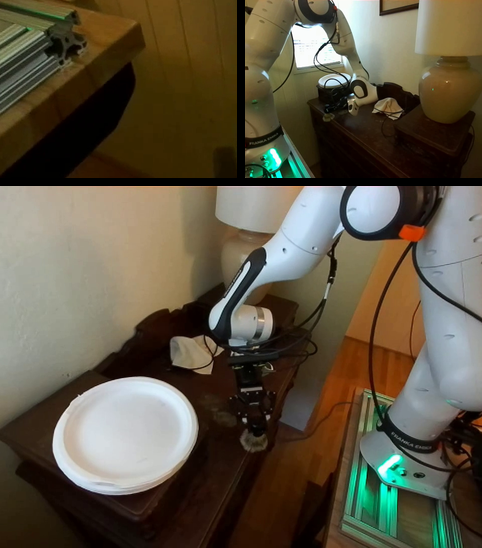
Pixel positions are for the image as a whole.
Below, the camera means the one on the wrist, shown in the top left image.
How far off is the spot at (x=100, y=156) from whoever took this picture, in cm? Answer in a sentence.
The spot at (x=100, y=156) lies at roughly 150.3 centimetres from the camera.
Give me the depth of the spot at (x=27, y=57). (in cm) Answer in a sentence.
The camera sees the spot at (x=27, y=57) at a depth of 37.3 centimetres.
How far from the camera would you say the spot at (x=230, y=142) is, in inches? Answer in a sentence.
The depth of the spot at (x=230, y=142) is 37.9 inches.
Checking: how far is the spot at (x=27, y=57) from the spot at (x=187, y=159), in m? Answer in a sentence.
Measured in 3D, the distance from the spot at (x=27, y=57) to the spot at (x=187, y=159) is 0.831 metres.
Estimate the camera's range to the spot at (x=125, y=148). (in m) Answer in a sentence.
The spot at (x=125, y=148) appears at a camera distance of 1.346 metres.
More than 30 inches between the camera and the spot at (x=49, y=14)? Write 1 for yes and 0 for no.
0
